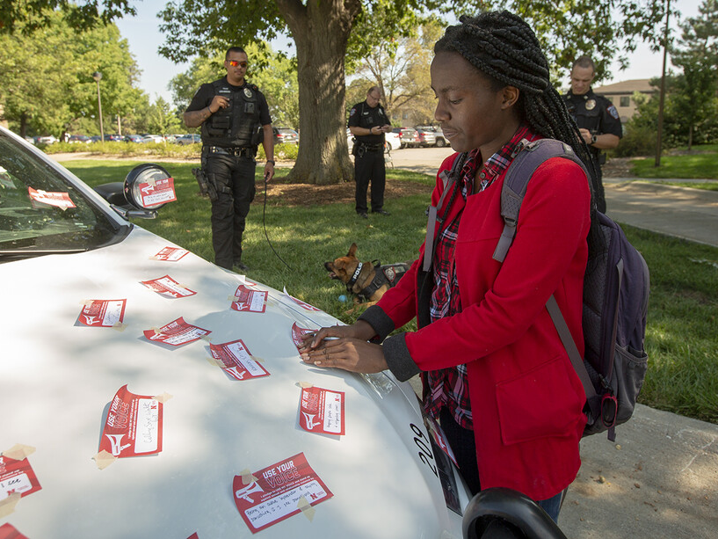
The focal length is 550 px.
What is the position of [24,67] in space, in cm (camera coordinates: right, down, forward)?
(-1804, -1088, 2955)

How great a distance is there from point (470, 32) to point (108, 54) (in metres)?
52.2

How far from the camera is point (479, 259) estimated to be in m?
1.40

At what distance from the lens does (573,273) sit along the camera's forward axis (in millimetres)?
1401

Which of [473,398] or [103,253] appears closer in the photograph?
[473,398]

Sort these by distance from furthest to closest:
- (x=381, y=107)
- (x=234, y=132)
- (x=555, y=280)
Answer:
(x=381, y=107)
(x=234, y=132)
(x=555, y=280)

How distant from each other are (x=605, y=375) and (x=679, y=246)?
659 centimetres

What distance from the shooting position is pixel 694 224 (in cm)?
844

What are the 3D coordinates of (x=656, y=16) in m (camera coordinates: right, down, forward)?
(6.40, -5.44, 11.93)

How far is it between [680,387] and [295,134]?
3576 cm

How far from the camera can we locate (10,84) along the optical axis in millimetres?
28234

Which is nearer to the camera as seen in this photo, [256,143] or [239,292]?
[239,292]

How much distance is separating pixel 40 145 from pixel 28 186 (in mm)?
44627

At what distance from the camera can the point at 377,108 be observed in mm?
9348

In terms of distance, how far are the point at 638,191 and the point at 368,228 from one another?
7.17 m

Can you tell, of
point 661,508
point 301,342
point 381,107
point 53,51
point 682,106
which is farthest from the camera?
point 53,51

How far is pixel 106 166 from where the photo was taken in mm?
20931

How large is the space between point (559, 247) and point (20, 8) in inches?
533

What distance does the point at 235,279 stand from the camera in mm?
2305

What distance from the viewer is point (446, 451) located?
1.65m

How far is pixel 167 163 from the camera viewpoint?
21734mm

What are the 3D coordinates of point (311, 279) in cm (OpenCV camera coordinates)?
(-49, 10, 563)

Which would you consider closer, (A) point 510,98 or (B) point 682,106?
(A) point 510,98
